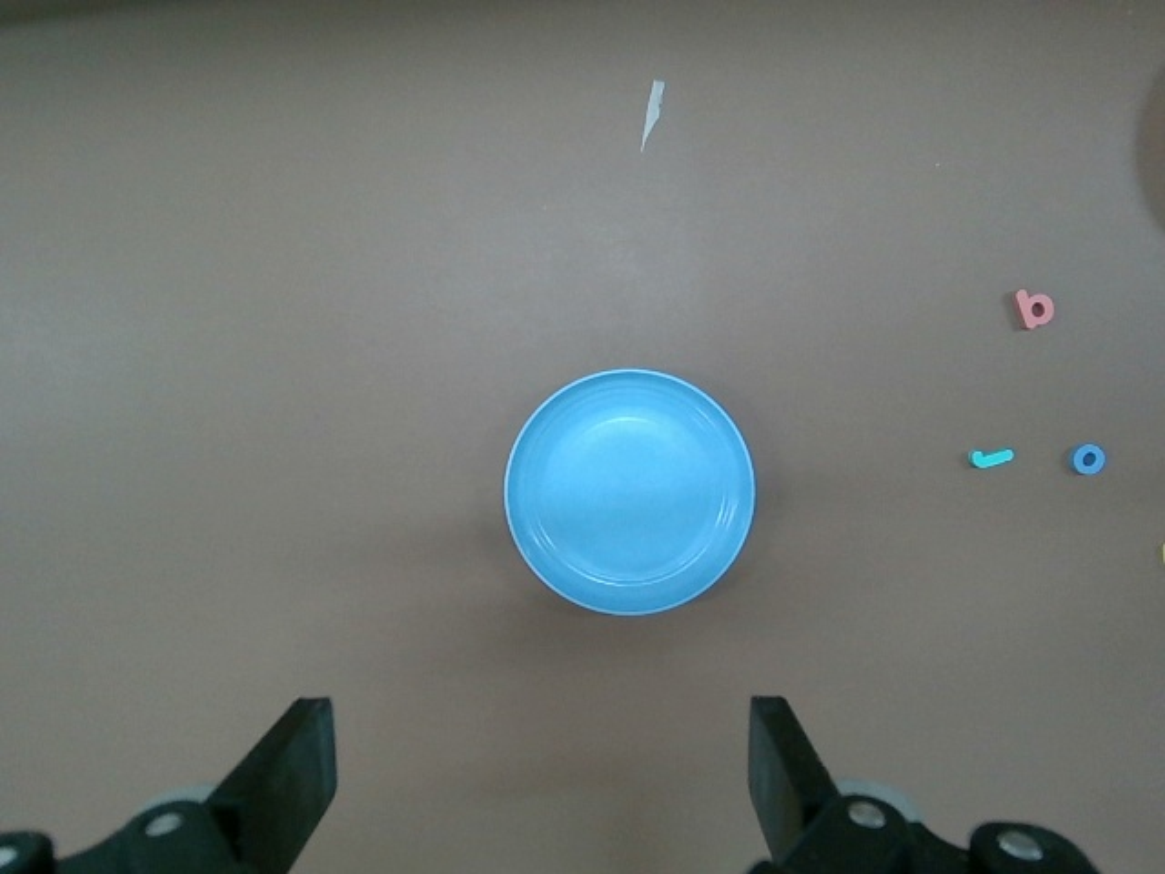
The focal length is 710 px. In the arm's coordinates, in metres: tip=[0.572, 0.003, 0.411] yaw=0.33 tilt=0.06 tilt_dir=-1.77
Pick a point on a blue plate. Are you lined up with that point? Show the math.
Blue plate: pixel (628, 474)
Going straight down, the gripper lands at: (591, 451)
Offset right in the image ≈ 0.031 m
Offset up in the image ≈ -0.019 m
Image right, in the arm's axes = (cos(yaw), sin(yaw)) = (cos(0.33), sin(0.33)) = (0.946, 0.324)
Image up, in the arm's axes = (-sin(yaw), cos(yaw)) = (-0.324, 0.946)
Move = offset right * image right + offset up * image up = 0.031 * (0.946, 0.324) + (-0.019) * (-0.324, 0.946) = (0.035, -0.008) m
New position = tip + move = (0.572, 0.003) + (0.035, -0.008) = (0.607, -0.005) m
Length of the move = sqrt(0.035^2 + (-0.008)^2) = 0.036 m
Lined up (within 0.02 m)? 0.036 >= 0.02, so no
